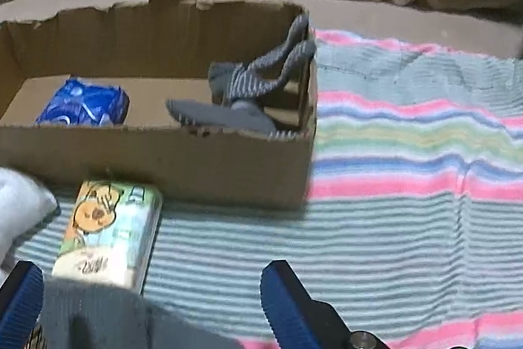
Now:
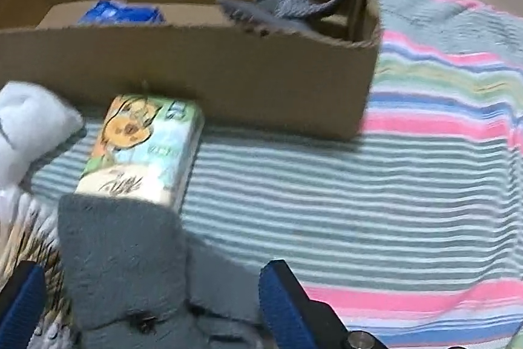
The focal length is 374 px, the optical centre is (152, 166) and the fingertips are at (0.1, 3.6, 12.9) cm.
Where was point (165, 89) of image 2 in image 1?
[127, 174]
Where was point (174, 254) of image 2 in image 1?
[137, 327]
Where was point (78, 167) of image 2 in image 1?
[54, 244]
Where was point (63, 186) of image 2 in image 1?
[42, 260]
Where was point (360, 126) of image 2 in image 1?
[307, 196]
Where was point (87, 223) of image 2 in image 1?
[65, 298]
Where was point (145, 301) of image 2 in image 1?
out of view
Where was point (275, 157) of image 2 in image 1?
[227, 230]
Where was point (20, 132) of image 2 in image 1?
[1, 215]
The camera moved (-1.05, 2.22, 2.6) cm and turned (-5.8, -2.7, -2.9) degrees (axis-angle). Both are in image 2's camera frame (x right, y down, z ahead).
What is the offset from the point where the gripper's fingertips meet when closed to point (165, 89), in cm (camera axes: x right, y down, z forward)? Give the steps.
Match in image 1: (127, 174)
Lens distortion: small
Corrected for the turn = (127, 174) rotated by (5.8, 2.7, 2.9) degrees = (145, 135)
Parallax in y = 135 − 89 = 46 px
Pixels from centre = 135 − 166 = -31 px
Depth = (focal length × move down − pixels from centre × move ahead) / parallax = (374 × 2.22 − (-31) × 2.6) / 46 = (830.28 − (-80.6)) / 46 = 910.88 / 46 = 19.8 cm
Right of the camera = (x − centre x) × depth / focal length = (165 − 152) × 19.8 / 374 = 0.7 cm
Down from the camera = (y − centre y) × depth / focal length = (89 − 166) × 19.8 / 374 = -4.1 cm
Offset = (right, down, depth) − fingertips = (0.7, -4.1, 19.8) − (0.1, 3.6, 12.9) = (0.6, -7.7, 6.9) cm
Between the fingers? no
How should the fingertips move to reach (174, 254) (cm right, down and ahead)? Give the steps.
Match in image 1: (137, 327)
Lens distortion: too large to triangulate
Depth ≈ 13.1 cm
Right of the camera = (x − centre x) × depth / focal length = (174 − 152) × 13.1 / 374 = 0.8 cm
Down from the camera = (y − centre y) × depth / focal length = (254 − 166) × 13.1 / 374 = 3.1 cm
Offset = (right, down, depth) − fingertips = (0.8, 3.1, 13.1) − (0.1, 3.6, 12.9) = (0.7, -0.5, 0.2) cm
Between the fingers? yes
